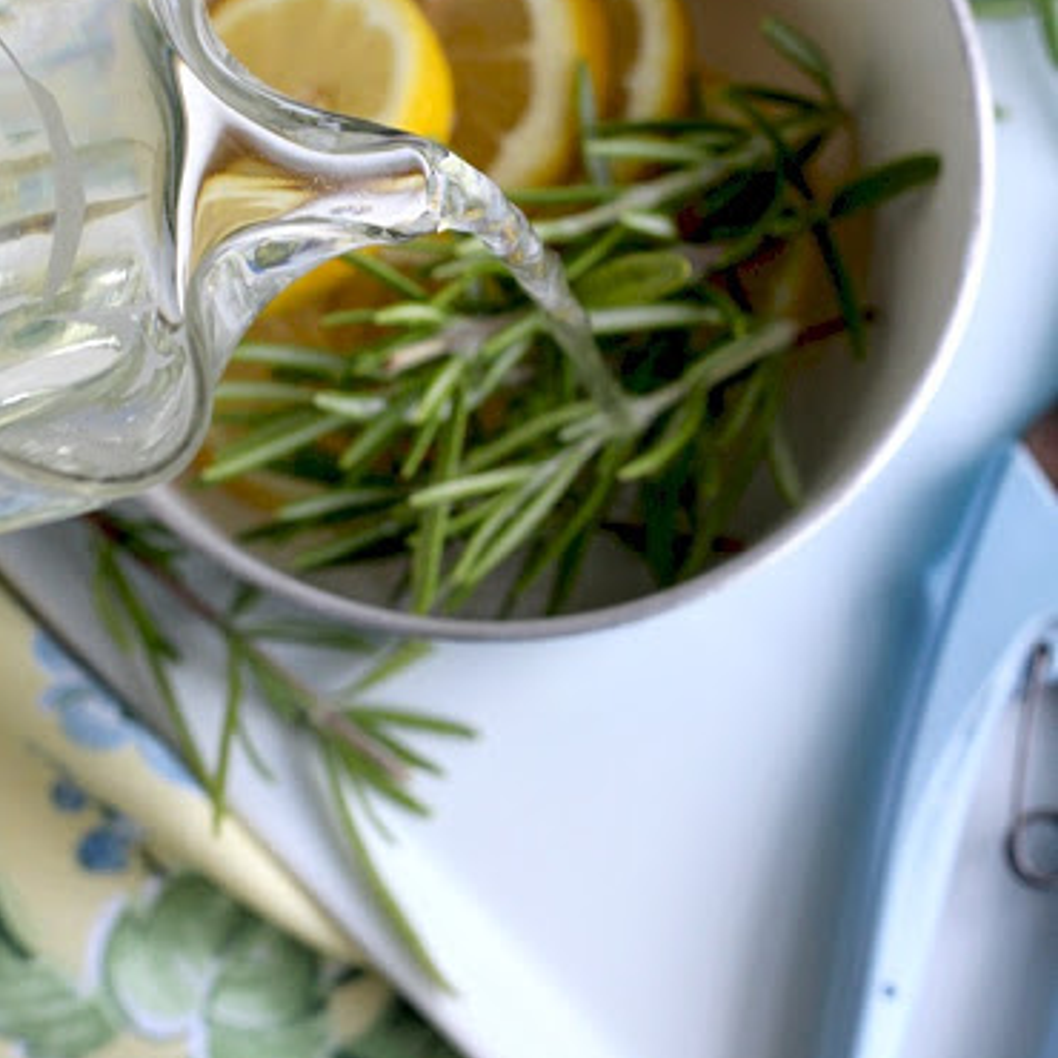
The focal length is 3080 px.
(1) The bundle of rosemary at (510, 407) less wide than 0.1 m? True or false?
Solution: true
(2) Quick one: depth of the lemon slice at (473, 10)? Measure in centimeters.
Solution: about 53.6 cm
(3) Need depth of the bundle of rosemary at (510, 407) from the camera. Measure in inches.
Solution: about 20.4 in
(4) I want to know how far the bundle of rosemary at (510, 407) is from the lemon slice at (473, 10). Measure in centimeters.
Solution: about 7.1 cm
